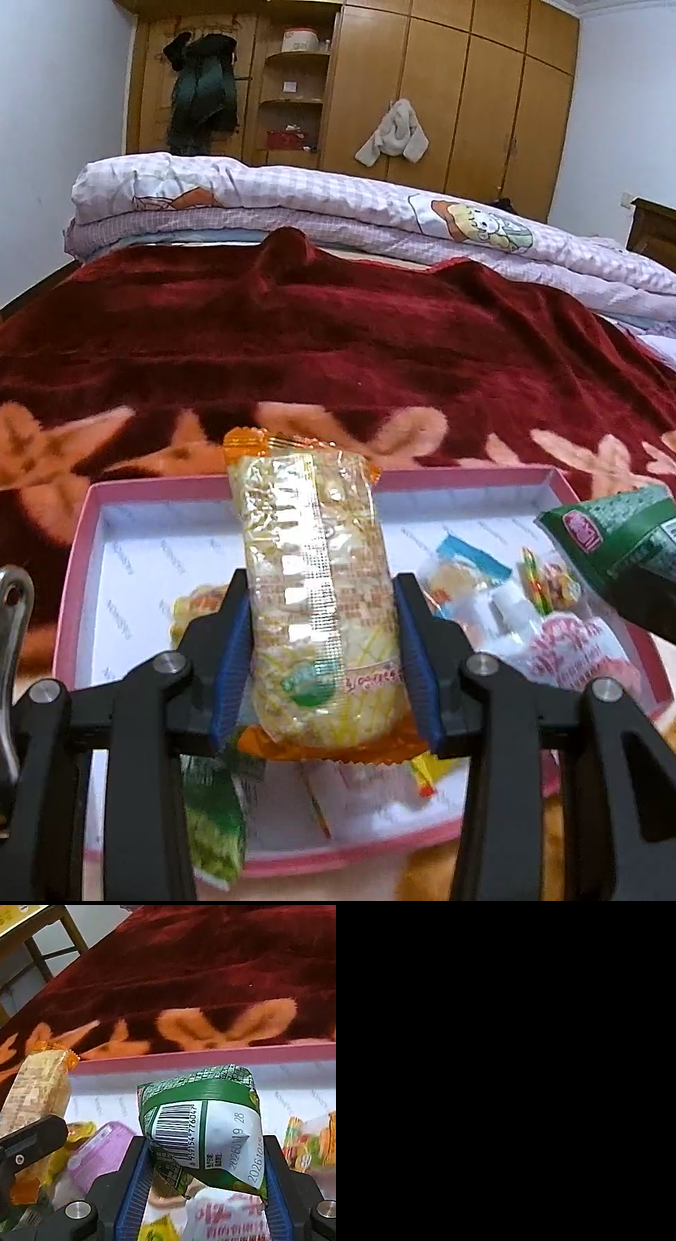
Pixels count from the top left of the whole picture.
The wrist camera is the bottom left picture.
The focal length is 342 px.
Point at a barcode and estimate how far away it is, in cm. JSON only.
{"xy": [177, 1131], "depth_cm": 10.7}
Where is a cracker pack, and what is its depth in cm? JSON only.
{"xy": [37, 1095], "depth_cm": 17.5}
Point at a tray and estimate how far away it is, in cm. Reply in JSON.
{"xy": [280, 1072], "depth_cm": 24.6}
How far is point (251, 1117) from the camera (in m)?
0.110
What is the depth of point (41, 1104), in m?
0.171
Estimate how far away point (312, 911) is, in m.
0.516
